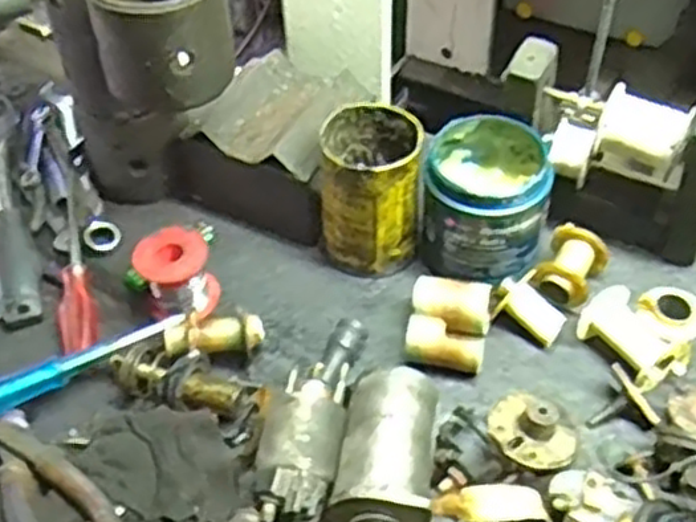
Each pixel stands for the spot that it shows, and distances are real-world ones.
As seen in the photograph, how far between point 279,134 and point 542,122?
205 millimetres

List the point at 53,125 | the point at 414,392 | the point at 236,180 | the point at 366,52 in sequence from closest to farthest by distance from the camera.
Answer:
1. the point at 414,392
2. the point at 236,180
3. the point at 53,125
4. the point at 366,52

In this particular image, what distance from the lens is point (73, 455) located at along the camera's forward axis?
1.908ft

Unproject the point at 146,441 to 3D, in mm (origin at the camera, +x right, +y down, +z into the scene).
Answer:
(-131, 118, 573)

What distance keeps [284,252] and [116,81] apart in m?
0.191

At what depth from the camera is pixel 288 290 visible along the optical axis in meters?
0.682

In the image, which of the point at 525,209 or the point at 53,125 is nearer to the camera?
the point at 525,209

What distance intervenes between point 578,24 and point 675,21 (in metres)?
0.255

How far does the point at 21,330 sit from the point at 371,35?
0.460 meters

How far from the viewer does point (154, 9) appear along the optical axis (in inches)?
21.40

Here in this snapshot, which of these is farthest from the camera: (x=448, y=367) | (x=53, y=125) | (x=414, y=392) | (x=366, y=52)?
(x=366, y=52)

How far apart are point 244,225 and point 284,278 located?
0.074 m

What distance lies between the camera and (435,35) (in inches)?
48.29

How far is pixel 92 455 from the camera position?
0.572 meters

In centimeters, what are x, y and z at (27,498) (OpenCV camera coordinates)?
(-20.1, 14.9, 55.4)

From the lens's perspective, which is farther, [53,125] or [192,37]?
[53,125]

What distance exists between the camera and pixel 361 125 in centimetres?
66.8

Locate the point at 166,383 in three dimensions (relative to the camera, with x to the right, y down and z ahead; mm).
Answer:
(-121, 82, 588)

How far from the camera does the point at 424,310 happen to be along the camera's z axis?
2.052 feet

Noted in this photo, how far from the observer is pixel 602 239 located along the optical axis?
0.684m

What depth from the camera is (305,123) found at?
2.222ft

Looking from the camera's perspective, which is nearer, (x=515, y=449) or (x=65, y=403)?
(x=515, y=449)

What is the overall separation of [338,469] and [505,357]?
16.8cm
